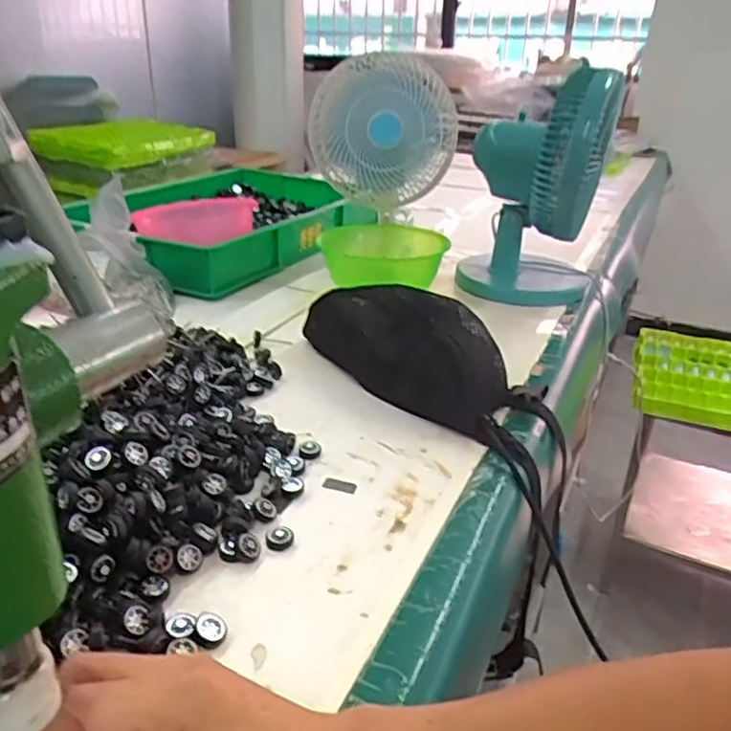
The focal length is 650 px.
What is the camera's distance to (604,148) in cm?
91.9

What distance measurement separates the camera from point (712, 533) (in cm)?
145.7

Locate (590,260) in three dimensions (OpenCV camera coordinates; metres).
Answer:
(0.499, -0.232, 1.442)

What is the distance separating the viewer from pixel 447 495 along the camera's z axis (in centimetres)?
53.3

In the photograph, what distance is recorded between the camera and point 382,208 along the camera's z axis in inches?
40.14

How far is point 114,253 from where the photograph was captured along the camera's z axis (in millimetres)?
870

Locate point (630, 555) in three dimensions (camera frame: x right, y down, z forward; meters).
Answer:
(0.594, 0.427, 1.462)

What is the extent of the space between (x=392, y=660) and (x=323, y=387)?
0.354m

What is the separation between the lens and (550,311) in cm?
94.5

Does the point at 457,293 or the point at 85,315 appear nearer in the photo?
the point at 85,315

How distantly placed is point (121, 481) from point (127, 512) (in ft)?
0.108

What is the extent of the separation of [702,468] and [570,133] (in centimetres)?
117.3

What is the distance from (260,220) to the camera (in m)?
1.319

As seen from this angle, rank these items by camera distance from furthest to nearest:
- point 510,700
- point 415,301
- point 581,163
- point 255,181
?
point 255,181 > point 581,163 > point 415,301 > point 510,700

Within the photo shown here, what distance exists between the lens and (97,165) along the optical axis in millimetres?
2177

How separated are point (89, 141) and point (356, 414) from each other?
1929mm

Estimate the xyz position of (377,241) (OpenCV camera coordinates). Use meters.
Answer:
(0.019, -0.197, 1.037)

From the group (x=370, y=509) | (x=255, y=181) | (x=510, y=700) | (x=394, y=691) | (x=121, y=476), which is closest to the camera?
(x=510, y=700)

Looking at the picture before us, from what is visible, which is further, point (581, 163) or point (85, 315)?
point (581, 163)

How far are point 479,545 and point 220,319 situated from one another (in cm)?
51.0

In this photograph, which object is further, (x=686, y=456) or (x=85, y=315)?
(x=686, y=456)

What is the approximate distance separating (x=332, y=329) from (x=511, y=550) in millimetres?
417

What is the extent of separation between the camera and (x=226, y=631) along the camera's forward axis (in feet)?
1.313
